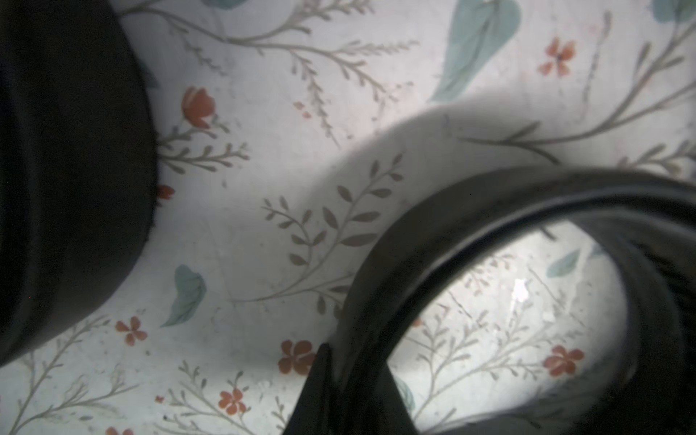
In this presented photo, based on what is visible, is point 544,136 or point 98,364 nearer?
point 544,136

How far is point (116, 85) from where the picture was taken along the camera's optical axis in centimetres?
7.0

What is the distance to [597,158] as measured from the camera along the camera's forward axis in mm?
80

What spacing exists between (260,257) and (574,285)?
11.5cm

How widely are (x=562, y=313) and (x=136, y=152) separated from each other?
0.16 metres

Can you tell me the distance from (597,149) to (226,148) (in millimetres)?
123

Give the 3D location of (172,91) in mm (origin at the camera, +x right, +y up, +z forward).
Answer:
(-58, 39, 80)

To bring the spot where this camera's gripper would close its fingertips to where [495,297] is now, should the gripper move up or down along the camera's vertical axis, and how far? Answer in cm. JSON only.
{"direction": "up", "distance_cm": 2.2}

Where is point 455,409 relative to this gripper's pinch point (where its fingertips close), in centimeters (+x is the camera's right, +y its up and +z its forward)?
(4.5, -2.4, 0.6)

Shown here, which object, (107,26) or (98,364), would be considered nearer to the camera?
(107,26)

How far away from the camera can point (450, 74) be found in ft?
0.25

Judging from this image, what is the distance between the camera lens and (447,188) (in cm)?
8.3

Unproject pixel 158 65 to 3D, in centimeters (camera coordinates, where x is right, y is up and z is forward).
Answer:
(-6.1, 4.6, 7.8)

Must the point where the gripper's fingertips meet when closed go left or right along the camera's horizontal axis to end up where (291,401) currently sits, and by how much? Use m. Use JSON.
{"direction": "left", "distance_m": 0.024}

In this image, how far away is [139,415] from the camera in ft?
0.35

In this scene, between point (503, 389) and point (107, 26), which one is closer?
point (107, 26)

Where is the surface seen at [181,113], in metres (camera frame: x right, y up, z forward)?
(-0.055, 0.032, 0.081)

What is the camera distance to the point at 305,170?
0.08 meters

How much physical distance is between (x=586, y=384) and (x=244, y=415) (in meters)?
0.14

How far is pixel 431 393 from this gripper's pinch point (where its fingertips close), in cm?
3.9

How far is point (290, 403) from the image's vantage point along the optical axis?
10.3 centimetres

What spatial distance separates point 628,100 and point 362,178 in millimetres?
86

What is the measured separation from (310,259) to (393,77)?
0.210ft

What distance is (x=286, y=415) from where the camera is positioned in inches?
4.12

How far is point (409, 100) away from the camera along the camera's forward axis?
3.07 inches
